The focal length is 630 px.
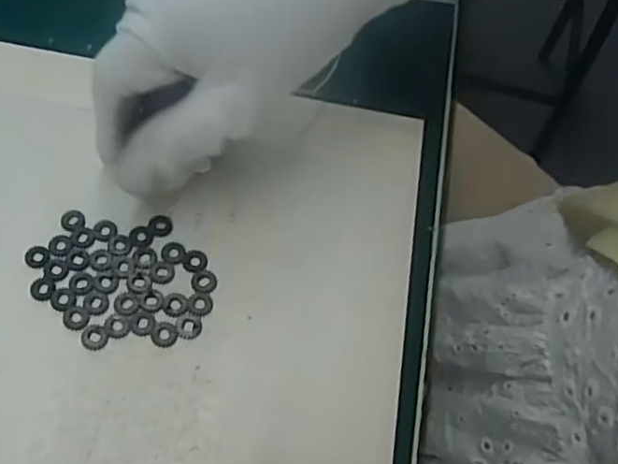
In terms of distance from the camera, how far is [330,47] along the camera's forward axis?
247 mm

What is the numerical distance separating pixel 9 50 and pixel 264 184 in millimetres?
159

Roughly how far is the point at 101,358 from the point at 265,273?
0.252 ft

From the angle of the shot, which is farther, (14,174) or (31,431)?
(14,174)

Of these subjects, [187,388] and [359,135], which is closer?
[187,388]

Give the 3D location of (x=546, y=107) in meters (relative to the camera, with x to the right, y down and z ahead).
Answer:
(0.387, -0.212, 1.187)

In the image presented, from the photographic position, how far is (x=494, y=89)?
3.825ft

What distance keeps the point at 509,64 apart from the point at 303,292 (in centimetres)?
134.5

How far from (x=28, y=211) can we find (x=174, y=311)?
3.29 inches

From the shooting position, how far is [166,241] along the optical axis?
0.268m

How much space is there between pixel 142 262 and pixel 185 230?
2.5cm

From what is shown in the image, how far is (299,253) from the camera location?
0.898ft

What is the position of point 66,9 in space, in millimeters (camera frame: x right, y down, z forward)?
(-138, -127, 339)

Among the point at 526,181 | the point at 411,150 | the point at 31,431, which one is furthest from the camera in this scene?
the point at 526,181

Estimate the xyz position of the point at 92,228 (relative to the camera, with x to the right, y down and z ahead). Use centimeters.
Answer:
(-9.6, -0.1, 26.3)

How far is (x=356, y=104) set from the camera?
1.082 ft

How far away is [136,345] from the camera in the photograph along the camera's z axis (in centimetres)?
24.1

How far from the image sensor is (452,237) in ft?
1.568

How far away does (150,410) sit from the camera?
0.229m

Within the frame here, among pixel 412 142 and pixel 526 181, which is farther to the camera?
pixel 526 181

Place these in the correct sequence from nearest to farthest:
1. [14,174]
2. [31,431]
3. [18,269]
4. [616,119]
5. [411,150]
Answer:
[31,431]
[18,269]
[14,174]
[411,150]
[616,119]

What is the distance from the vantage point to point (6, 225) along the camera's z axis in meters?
0.259

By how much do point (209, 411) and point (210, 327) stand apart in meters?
0.034
